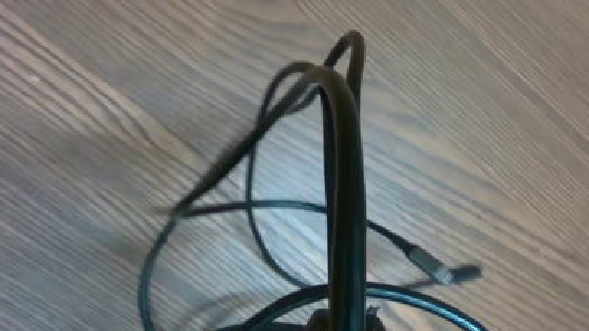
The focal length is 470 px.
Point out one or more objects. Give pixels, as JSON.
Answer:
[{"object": "cables", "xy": [352, 171]}]

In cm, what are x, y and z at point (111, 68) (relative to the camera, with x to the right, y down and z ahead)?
(-11.3, -6.1, 30.9)

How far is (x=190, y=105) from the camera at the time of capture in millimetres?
317

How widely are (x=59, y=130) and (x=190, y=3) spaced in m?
0.12

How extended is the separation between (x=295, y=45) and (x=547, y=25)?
0.24 m

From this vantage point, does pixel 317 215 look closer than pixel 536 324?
Yes

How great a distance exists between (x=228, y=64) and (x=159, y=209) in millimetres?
106

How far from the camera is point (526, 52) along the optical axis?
0.39 m

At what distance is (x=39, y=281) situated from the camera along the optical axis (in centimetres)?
28.8

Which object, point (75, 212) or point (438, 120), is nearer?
point (75, 212)

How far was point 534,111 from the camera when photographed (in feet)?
1.25

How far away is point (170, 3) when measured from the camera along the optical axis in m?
0.32

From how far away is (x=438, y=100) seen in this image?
1.179ft

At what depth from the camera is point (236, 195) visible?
1.041 ft

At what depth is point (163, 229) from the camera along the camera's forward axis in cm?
30.5

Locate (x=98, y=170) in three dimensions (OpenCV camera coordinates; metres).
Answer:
(-0.117, 0.003, 0.301)

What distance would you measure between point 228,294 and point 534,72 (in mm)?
310

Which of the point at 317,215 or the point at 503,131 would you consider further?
the point at 503,131
